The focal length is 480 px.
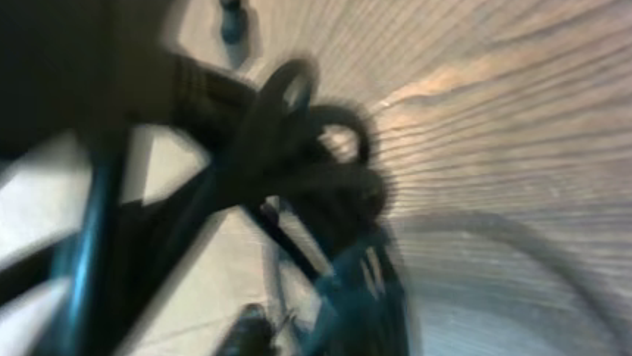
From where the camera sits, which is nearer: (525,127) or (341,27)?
(525,127)

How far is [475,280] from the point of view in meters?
0.25

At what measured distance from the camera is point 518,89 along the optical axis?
0.19 meters

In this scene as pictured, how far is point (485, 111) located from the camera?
0.21 meters

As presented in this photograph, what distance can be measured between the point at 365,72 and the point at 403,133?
0.157 ft

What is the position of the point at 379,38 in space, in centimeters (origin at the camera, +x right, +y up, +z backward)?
(3.6, 8.0, -27.1)

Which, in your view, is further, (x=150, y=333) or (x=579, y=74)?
(x=150, y=333)

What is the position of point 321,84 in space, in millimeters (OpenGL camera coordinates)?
(4, 70, -352)

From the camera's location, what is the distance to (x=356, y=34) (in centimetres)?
29.1

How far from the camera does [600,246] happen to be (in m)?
0.18

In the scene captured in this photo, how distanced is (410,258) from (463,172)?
0.09m

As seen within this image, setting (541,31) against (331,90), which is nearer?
(541,31)

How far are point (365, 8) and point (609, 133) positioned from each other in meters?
0.16

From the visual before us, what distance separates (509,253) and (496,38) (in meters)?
0.10

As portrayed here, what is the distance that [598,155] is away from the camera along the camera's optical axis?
16.9 cm

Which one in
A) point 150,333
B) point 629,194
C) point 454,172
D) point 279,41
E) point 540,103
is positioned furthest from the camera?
point 150,333

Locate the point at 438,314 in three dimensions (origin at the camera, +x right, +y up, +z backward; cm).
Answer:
(7.3, -8.1, -29.0)

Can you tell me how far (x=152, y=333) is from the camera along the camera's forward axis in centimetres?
86.3

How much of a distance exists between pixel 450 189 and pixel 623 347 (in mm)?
99

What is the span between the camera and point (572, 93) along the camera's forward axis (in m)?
0.17

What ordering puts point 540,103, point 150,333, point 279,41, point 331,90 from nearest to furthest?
point 540,103 → point 331,90 → point 279,41 → point 150,333

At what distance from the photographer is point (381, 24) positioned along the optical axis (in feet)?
0.87

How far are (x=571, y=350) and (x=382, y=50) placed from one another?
0.17 meters
